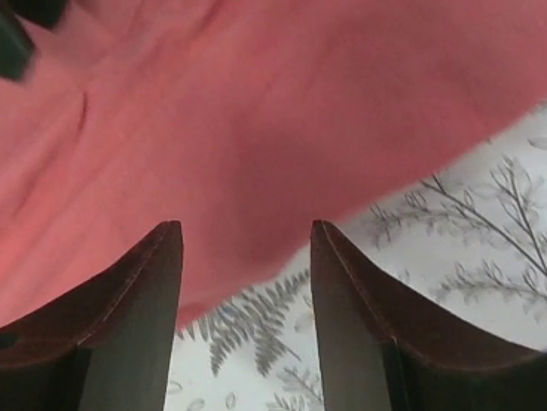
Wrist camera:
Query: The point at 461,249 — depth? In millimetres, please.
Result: 194 millimetres
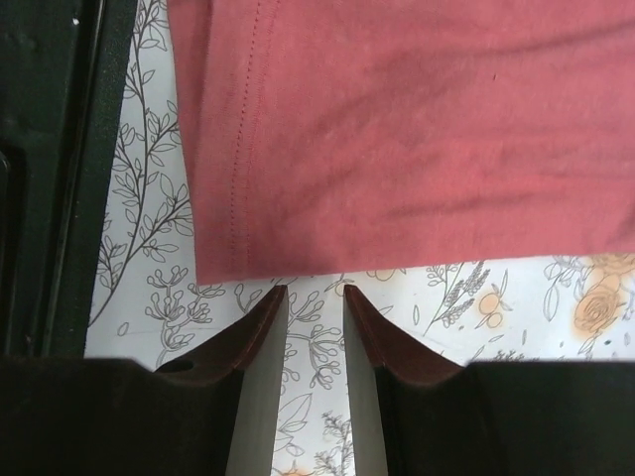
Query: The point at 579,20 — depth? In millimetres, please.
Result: 148 millimetres
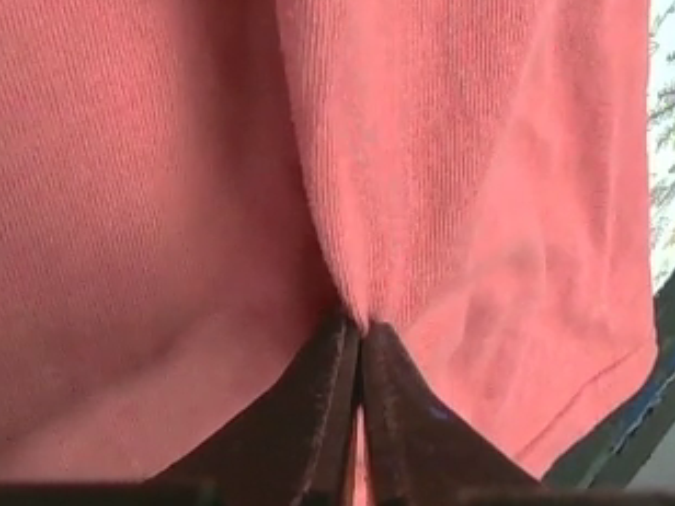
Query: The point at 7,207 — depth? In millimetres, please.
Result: 120 millimetres
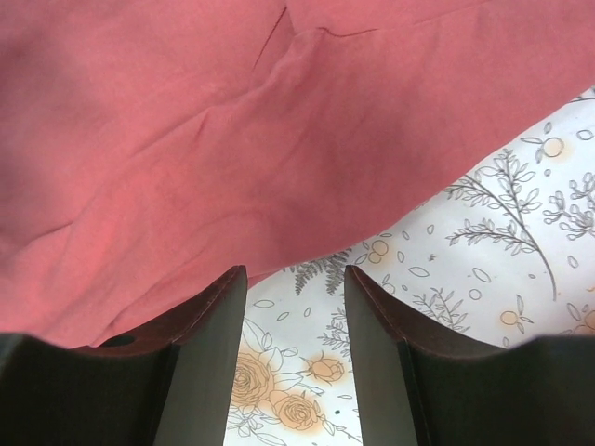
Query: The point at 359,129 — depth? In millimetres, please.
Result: 173 millimetres
